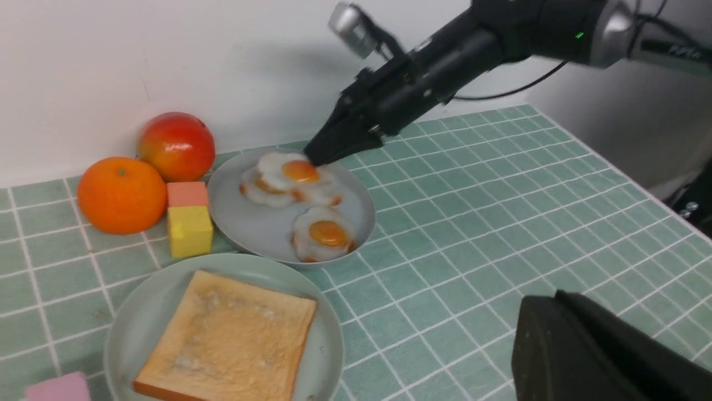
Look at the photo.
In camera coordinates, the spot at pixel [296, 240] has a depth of fifty-two centimetres.
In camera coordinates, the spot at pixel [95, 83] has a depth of forty-eight centimetres.
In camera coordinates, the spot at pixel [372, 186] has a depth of sixty-seven centimetres.
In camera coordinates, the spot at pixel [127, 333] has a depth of forty centimetres.
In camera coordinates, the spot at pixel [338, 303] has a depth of fifty centimetres.
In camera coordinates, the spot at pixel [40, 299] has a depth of forty-one centimetres.
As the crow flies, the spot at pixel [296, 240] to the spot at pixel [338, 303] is eight centimetres.
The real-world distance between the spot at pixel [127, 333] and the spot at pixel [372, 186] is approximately thirty-six centimetres.
